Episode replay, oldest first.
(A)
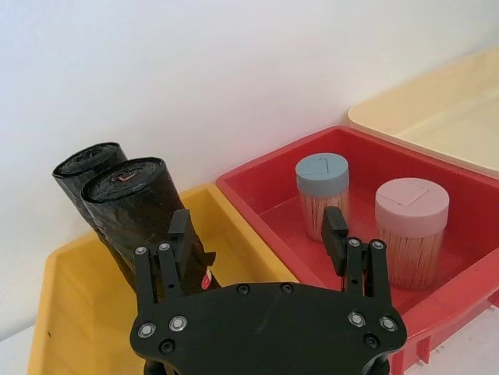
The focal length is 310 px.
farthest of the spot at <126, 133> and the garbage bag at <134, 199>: the spot at <126, 133>
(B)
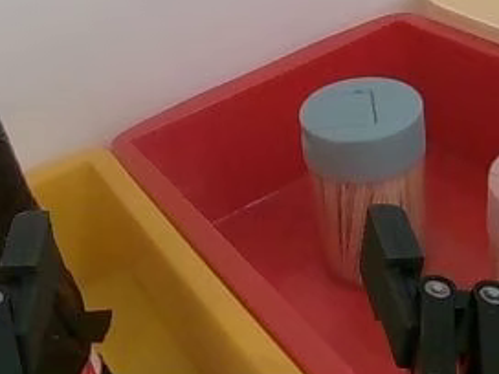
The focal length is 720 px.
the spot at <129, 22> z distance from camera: 34.1 cm
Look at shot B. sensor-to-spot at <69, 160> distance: 34.1 cm
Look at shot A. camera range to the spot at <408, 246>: 23.4 cm
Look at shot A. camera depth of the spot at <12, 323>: 31.8 cm
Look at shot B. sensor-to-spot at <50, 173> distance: 33.3 cm
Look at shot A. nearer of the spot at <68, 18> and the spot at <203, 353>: the spot at <203, 353>
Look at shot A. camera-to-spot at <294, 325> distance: 10.6 cm
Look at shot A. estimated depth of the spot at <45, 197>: 29.1 cm
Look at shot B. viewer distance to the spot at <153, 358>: 31.8 cm
